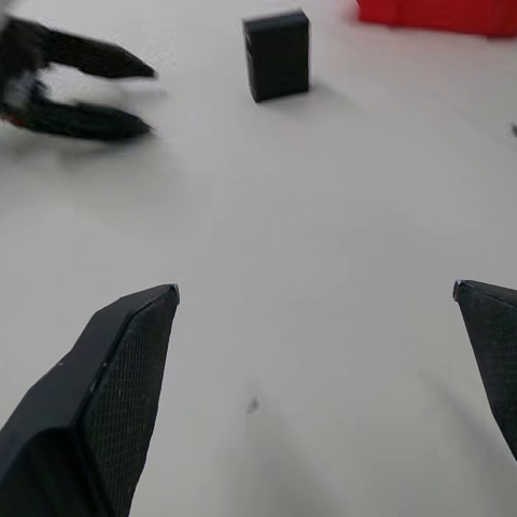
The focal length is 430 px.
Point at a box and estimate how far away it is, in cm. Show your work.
Position in the image: (277, 54)
Opposite edges: (246, 60), (309, 52)
Size in pixels = √((309 − 246)² + (60 − 52)²) = 64 px
True size ≈ 4.4 cm
Depth = focal length × true size / size in pixels = 430 × 4.4 / 64 = 29.6 cm
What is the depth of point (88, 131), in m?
0.284
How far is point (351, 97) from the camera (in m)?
0.322
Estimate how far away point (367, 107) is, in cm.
31.3
